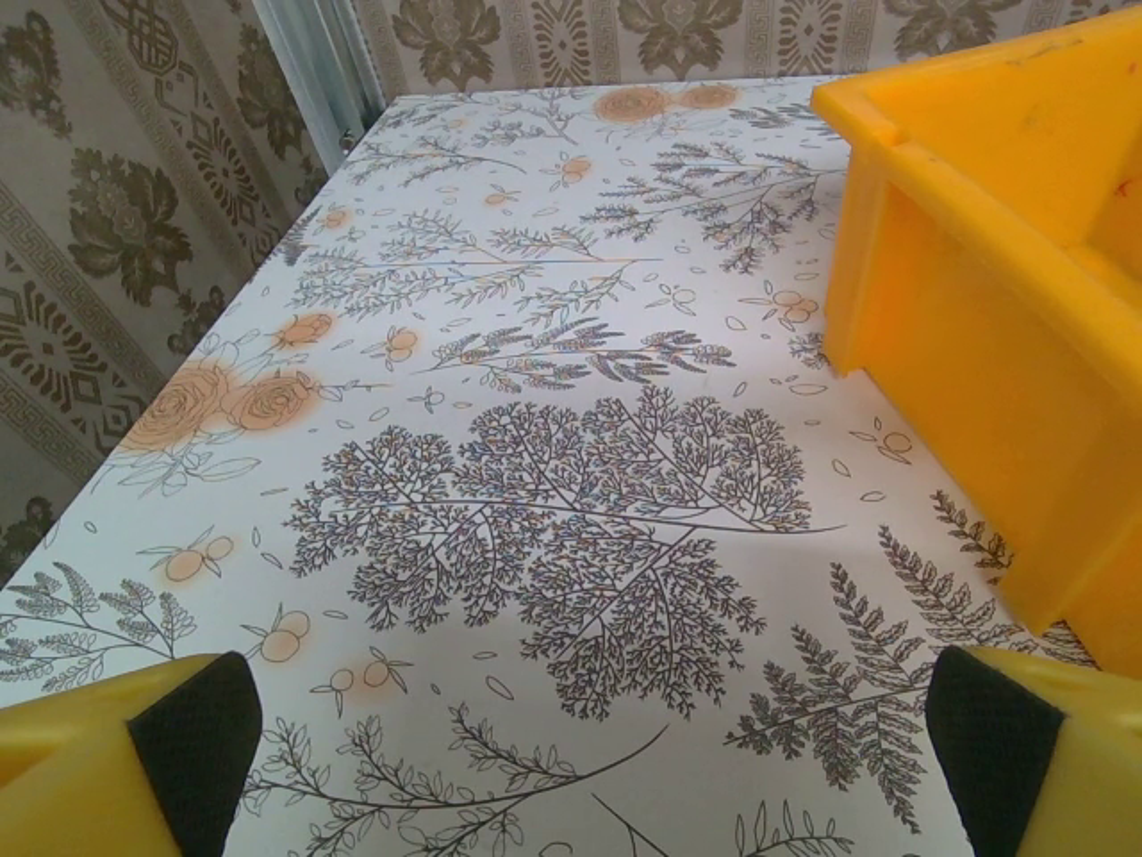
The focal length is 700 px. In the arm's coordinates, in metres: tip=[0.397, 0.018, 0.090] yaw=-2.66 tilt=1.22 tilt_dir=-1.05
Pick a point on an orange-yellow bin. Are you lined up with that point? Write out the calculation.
Orange-yellow bin: pixel (985, 290)
Where the gripper would land, going straight down: (632, 830)
Offset right in the picture ≈ 0.087 m
Offset up in the picture ≈ 0.085 m
Picture right, in the arm's axes = (cos(yaw), sin(yaw)) = (cos(-2.66), sin(-2.66)) = (-0.886, -0.463)
Picture up, in the arm's axes = (-sin(yaw), cos(yaw)) = (0.463, -0.886)
Move = offset right · picture right + offset up · picture up = 0.087 · (-0.886, -0.463) + 0.085 · (0.463, -0.886) = (-0.038, -0.116) m
Target = tip + move = (0.397, 0.018) + (-0.038, -0.116) = (0.359, -0.098) m
Distance to move = √((-0.038)² + (-0.116)²) = 0.122 m
Lined up (within 0.02 m)? 0.122 ≥ 0.02, so no
